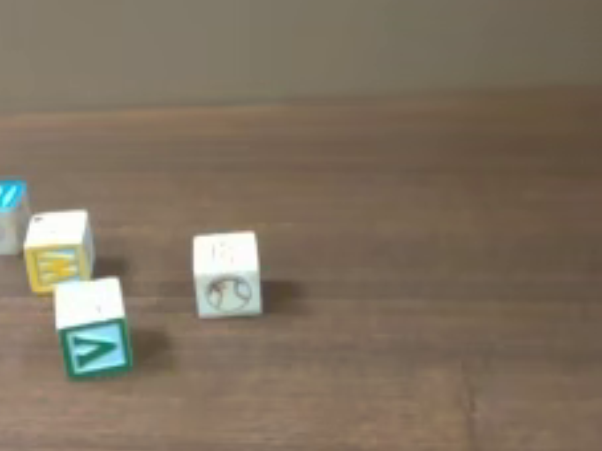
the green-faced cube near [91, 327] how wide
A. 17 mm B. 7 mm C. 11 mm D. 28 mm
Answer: D. 28 mm
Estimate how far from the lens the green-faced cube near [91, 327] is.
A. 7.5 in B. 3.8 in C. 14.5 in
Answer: C. 14.5 in
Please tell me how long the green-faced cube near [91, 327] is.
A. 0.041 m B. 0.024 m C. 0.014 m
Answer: A. 0.041 m
